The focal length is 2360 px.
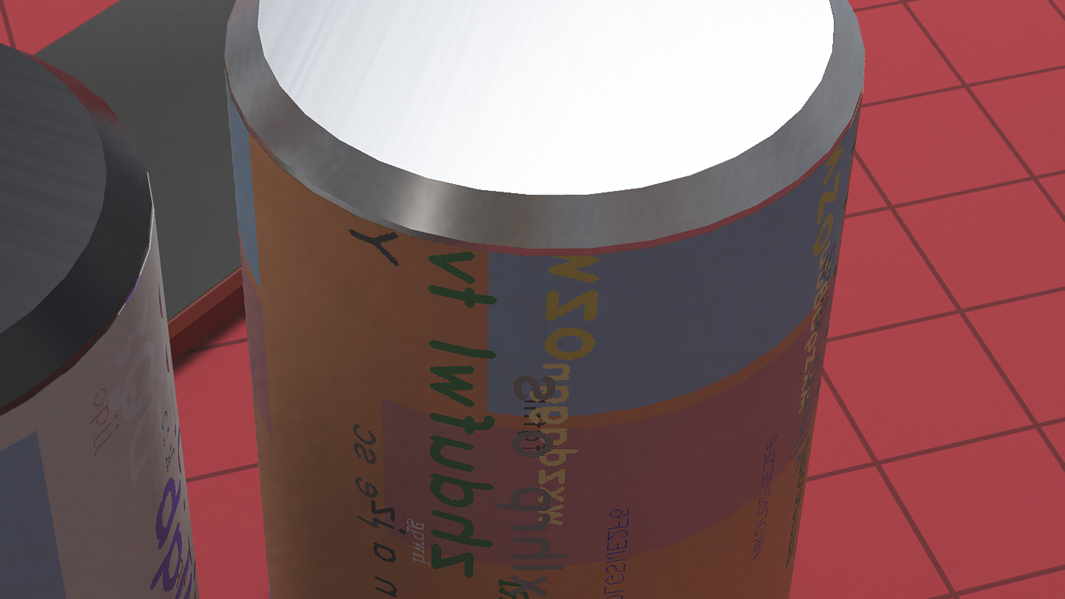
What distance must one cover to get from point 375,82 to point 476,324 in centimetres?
2.9

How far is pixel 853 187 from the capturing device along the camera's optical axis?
1.378 ft

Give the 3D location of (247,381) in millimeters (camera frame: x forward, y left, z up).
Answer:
(381, 46, -13)

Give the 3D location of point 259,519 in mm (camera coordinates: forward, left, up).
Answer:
(359, 42, -34)

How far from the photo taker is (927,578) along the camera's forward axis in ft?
1.160

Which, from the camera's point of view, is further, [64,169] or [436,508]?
[436,508]

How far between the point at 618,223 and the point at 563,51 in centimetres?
2.7

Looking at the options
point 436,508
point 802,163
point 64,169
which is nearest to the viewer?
point 64,169

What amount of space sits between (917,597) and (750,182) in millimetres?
118

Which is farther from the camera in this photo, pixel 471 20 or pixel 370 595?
pixel 370 595

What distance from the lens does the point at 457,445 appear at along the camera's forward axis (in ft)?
0.881

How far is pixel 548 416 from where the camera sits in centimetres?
26.4

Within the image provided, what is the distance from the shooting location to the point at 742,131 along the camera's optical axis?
25.5cm

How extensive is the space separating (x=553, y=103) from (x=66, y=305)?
6.5 centimetres

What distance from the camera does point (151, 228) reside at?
0.758 ft

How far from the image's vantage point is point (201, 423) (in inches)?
14.73

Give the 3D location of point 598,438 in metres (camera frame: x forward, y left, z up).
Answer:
(0.267, -0.007, -0.016)

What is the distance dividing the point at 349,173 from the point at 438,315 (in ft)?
0.060

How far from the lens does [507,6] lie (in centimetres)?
27.1

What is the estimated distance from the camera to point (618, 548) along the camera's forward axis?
28.1cm

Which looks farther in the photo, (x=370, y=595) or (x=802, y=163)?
(x=370, y=595)

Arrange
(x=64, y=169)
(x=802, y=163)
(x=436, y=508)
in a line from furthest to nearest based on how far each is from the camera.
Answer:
1. (x=436, y=508)
2. (x=802, y=163)
3. (x=64, y=169)
